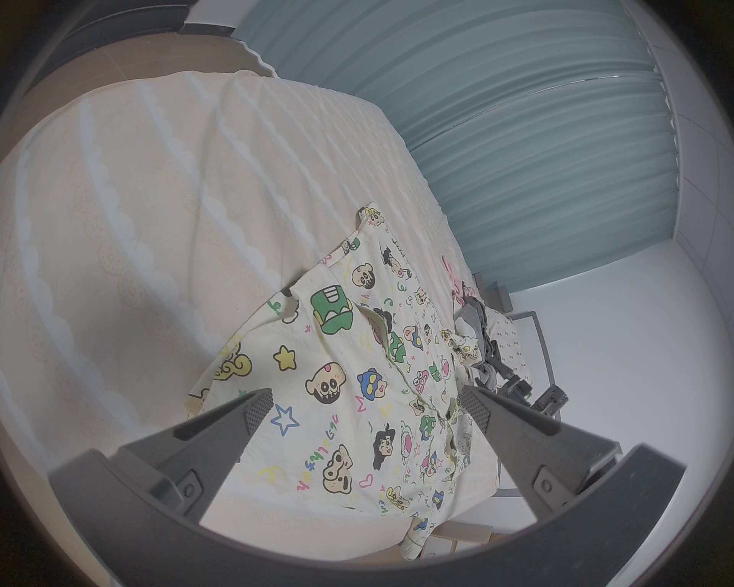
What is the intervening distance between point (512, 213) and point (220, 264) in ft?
5.797

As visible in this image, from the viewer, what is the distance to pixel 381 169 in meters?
0.489

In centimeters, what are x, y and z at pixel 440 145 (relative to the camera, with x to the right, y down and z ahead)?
(48.7, -95.8, 105.7)

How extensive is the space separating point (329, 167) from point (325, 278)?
23.1cm

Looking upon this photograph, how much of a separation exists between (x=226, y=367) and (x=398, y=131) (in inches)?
57.81

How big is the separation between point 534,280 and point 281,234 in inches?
89.31

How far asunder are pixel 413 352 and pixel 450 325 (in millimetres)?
302

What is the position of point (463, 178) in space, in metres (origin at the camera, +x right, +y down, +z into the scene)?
(0.684, -0.803, 1.179)

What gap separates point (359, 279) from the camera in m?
0.268

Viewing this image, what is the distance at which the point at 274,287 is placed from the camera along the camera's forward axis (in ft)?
0.563

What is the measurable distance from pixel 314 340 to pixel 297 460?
109 millimetres

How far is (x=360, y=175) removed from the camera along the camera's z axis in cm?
37.7

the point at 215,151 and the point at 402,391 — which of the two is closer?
the point at 215,151

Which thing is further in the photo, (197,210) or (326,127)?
(326,127)

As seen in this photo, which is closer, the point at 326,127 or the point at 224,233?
the point at 224,233

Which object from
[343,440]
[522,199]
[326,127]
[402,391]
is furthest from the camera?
[522,199]

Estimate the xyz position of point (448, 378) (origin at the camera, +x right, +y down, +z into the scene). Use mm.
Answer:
(199, 206, 437)

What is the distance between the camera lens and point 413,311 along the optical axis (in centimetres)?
37.6

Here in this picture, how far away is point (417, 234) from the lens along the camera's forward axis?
549 mm

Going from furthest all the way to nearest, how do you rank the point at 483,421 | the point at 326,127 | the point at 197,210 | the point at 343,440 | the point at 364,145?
the point at 364,145, the point at 326,127, the point at 343,440, the point at 197,210, the point at 483,421

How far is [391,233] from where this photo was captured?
399 mm

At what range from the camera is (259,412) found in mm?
81

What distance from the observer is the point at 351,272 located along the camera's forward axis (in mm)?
259
